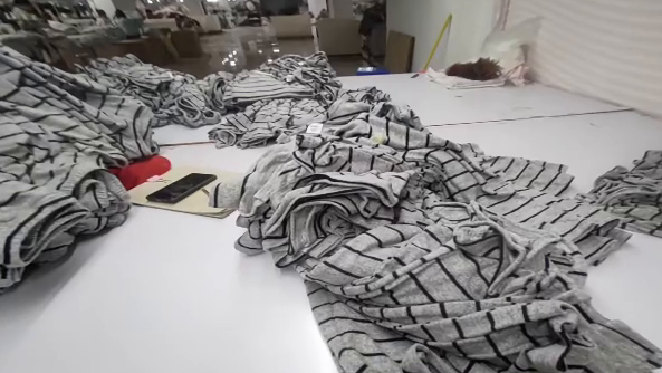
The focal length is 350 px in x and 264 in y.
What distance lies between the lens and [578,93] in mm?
1560

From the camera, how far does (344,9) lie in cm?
907.7

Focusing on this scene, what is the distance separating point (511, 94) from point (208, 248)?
5.525 ft

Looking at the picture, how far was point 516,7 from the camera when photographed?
77.93 inches

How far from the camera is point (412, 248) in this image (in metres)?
0.414

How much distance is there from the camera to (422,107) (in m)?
1.603

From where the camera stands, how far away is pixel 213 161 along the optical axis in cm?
106.3

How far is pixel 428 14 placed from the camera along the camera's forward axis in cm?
301.7

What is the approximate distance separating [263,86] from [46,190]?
3.044 ft

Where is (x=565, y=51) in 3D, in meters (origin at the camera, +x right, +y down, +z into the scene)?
(1.077, -0.804, 1.631)

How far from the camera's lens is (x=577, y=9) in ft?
5.005

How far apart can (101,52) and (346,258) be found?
1091.8 centimetres

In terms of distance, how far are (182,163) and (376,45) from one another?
767.9cm

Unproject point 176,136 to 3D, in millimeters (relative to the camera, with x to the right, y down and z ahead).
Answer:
(-525, -211, 1348)

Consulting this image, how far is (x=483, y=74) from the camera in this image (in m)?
1.825

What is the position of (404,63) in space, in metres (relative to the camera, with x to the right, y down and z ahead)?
(0.684, -1.411, 3.353)
